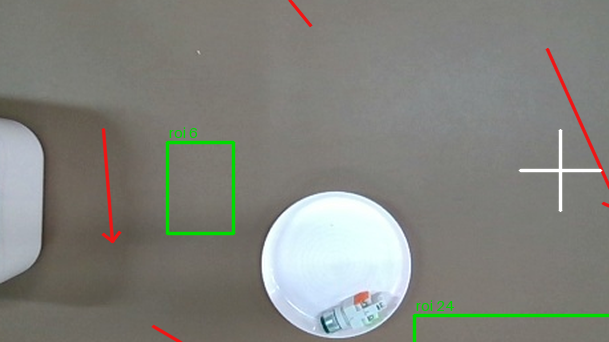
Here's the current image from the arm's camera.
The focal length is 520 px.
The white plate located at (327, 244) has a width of 0.186 meters.
